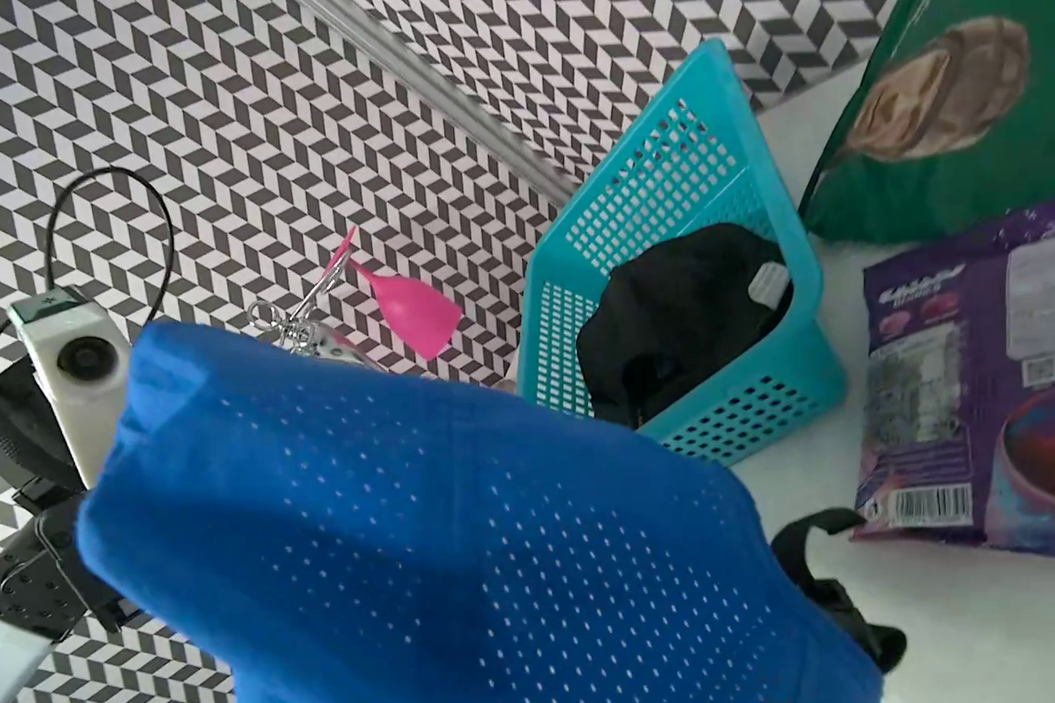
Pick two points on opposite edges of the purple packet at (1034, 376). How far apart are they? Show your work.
True span ≈ 15.8 cm
Opposite edges: (1034, 207), (1034, 551)
Span in the image = 551 - 207 = 344 px
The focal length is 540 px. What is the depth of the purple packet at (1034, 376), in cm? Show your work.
Depth = focal length · true span / span in the image = 540 · 15.8 / 344 = 24.8 cm
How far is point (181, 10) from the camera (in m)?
0.63
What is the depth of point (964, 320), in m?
0.27
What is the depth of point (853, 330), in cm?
35.0
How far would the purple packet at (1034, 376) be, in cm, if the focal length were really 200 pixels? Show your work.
Depth = focal length · true span / span in the image = 200 · 15.8 / 344 = 9.2 cm
